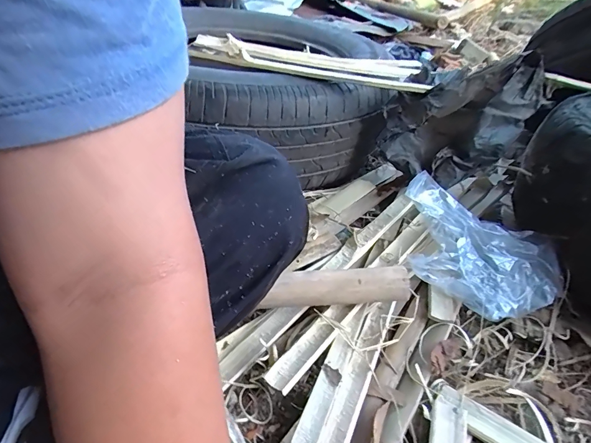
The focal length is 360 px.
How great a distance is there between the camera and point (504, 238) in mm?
423

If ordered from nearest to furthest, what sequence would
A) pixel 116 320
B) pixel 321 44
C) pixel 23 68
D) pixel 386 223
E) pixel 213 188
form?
pixel 23 68, pixel 116 320, pixel 213 188, pixel 386 223, pixel 321 44

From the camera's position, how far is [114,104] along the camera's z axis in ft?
0.459

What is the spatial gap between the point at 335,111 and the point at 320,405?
39.3 centimetres

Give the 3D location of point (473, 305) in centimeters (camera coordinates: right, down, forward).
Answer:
(20.6, 9.8, 41.8)

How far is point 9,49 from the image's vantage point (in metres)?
0.123

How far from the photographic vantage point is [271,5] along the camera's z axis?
151.0 cm

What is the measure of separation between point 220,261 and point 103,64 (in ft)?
0.401

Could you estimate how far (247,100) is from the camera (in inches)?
19.04

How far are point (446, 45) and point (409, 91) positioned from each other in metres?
1.203

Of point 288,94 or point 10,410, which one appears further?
point 288,94

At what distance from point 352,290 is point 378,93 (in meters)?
0.330

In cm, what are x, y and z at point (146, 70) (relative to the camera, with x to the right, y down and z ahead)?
(-6.1, -6.2, 14.7)

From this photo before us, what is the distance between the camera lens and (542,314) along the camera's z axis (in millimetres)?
426

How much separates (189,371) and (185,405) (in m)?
0.015

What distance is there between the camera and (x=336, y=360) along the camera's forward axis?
34.6cm

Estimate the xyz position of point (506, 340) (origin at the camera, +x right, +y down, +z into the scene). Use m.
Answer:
(0.233, 0.131, 0.400)

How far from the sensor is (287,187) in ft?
0.828

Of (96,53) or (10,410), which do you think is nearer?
(96,53)

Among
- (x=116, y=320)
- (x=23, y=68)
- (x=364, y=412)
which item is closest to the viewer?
(x=23, y=68)

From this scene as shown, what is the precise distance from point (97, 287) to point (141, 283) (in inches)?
0.71

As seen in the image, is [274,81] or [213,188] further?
[274,81]

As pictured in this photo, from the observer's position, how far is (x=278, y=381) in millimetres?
330
